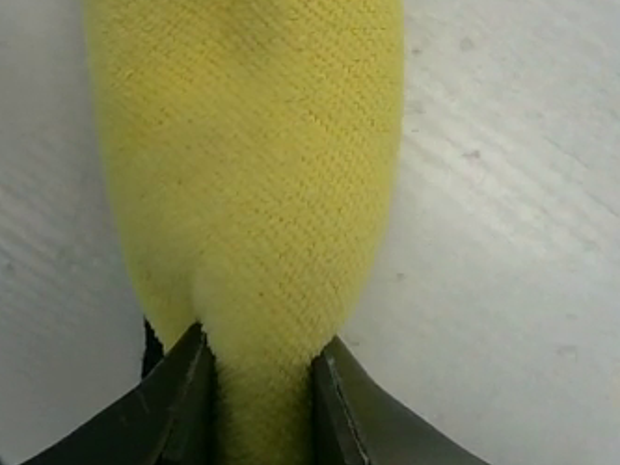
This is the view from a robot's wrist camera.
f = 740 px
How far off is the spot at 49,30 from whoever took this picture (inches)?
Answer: 6 inches
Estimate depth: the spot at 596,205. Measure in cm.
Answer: 17 centimetres
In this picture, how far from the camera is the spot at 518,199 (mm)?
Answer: 165 millimetres
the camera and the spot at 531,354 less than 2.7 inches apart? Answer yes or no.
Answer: no
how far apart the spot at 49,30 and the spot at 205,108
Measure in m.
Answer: 0.05 metres
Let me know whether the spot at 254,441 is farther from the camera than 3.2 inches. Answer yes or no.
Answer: yes
